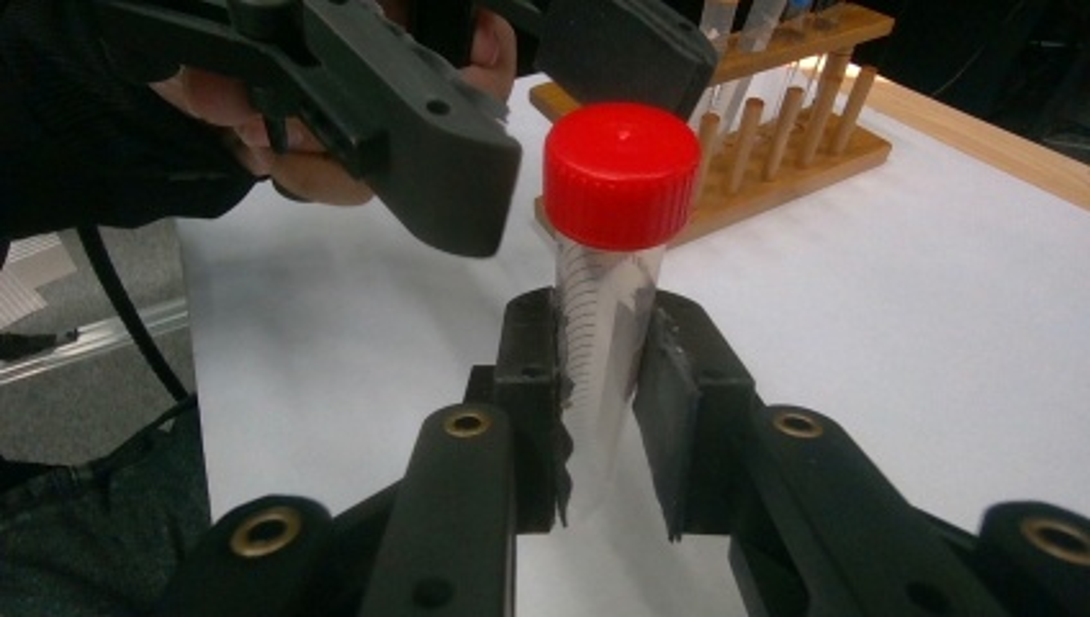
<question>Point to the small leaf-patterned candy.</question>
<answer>No small leaf-patterned candy in this image.</answer>
<question>open gripper how much for the red cap in inches? Leave out the unit.</question>
<answer>0.6</answer>
